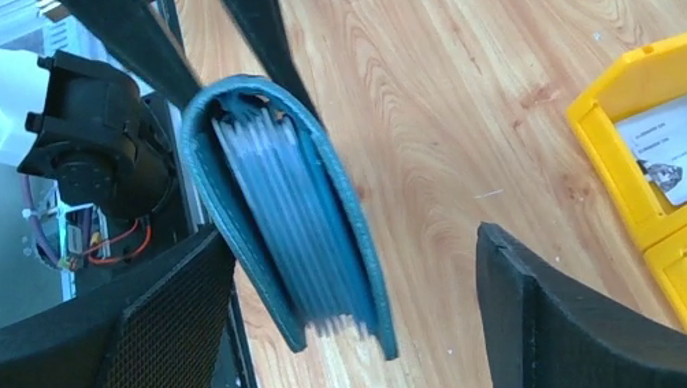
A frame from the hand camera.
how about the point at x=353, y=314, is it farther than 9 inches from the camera No
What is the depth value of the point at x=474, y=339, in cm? The depth is 41 centimeters.
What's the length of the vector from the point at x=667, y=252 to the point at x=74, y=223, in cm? Somewhere around 47 centimeters.
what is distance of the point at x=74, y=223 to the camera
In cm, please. That's 53 centimeters.
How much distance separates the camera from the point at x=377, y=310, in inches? Depth: 6 inches.
